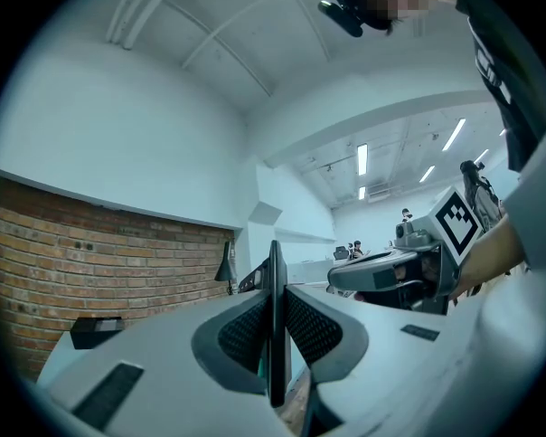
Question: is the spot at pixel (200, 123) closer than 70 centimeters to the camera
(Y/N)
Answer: N

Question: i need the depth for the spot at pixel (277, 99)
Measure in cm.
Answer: Around 140 centimeters

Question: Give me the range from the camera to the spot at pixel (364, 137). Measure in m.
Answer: Around 2.30 meters

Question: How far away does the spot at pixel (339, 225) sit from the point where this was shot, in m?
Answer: Around 5.03 meters

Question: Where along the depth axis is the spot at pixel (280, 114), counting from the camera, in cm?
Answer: Around 134 centimeters

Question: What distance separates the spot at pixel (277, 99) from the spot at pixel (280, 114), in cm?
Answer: Around 33 centimeters

